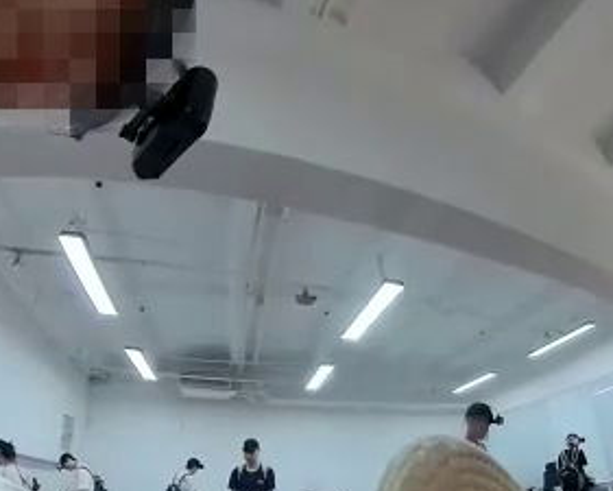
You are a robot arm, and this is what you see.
[request] what is distance of the spot at (x=179, y=245) to the camera
Give it in feet. Roughly is fine. Say it as you would aloud.
[reply] twelve feet
[request] distance the spot at (x=518, y=125) and the spot at (x=249, y=245)
Give it in feet. Roughly is fine. Say it as you would aloud.
[reply] nine feet
[request] How far does the spot at (x=518, y=125) lie from the point of view of this shot, in feet? Roughly is fine. Say it as you would aloud.
[reply] seven feet
